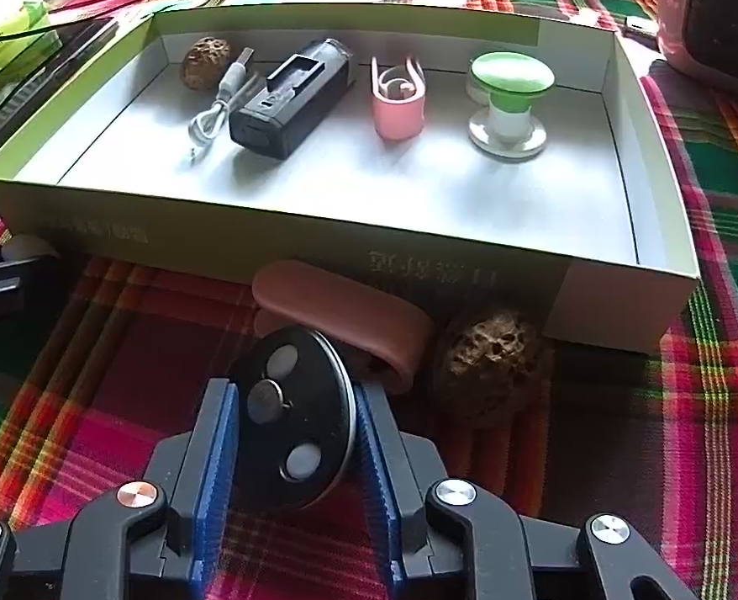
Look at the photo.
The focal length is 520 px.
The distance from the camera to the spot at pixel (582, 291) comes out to 12.5 cm.
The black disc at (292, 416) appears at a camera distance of 11.6 cm.
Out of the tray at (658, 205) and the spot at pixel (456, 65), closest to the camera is the tray at (658, 205).
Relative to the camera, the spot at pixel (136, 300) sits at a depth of 16.1 cm.
